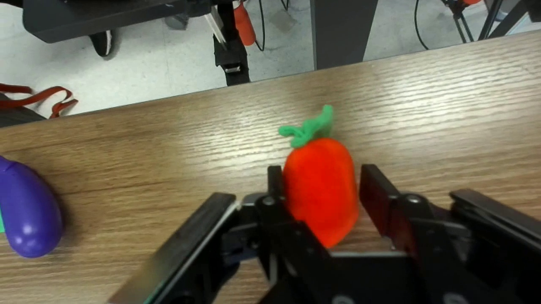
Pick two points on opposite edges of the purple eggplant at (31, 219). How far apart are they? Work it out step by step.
True size ≈ 6.9 cm
Edge pixels: (18, 163), (40, 256)
Apparent size = √((40 − 18)² + (256 − 163)²) = 96 px
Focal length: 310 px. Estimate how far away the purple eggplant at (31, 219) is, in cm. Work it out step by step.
Depth = focal length × true size / apparent size = 310 × 6.9 / 96 = 22.3 cm
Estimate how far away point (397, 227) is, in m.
0.131
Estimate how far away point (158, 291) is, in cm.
8.0
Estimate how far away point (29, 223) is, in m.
0.201
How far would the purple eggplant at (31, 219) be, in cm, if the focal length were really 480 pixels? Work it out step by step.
Depth = focal length × true size / apparent size = 480 × 6.9 / 96 = 34.5 cm
